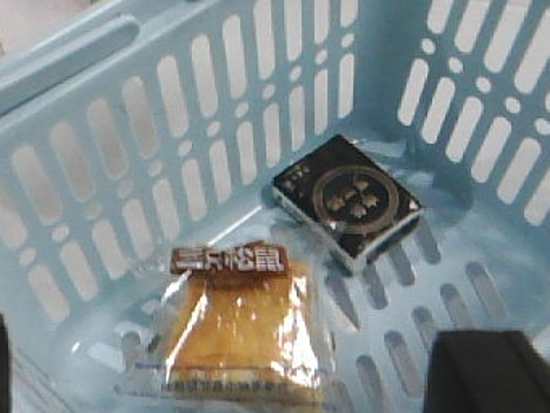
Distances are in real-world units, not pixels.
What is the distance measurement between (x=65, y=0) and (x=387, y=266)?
1.035 feet

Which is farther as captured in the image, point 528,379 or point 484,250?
point 484,250

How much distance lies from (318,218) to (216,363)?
0.359 ft

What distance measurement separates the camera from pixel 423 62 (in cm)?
46.4

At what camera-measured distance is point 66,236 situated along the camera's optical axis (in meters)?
0.39

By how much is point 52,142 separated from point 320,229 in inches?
6.85

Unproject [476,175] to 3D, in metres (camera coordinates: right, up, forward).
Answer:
(0.116, 0.018, 0.464)

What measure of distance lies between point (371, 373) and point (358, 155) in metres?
0.13

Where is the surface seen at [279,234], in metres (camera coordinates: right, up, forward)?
(0.003, -0.017, 0.469)

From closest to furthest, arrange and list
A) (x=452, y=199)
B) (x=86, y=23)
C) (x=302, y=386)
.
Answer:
(x=86, y=23) → (x=302, y=386) → (x=452, y=199)

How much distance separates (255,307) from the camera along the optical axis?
0.39 m

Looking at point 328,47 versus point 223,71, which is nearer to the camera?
point 223,71

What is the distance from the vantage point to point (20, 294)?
378mm

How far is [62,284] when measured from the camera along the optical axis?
40.8 cm

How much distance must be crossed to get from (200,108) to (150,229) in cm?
8.0

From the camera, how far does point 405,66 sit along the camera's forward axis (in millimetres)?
457

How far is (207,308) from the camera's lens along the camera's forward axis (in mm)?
385

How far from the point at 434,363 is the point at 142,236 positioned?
334 mm

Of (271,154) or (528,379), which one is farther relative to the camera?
(271,154)

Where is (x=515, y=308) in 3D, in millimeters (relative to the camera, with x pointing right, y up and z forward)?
(130, -56, 441)

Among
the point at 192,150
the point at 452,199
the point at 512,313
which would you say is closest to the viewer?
the point at 192,150

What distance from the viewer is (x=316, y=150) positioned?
0.47 metres

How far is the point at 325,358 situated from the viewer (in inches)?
15.82
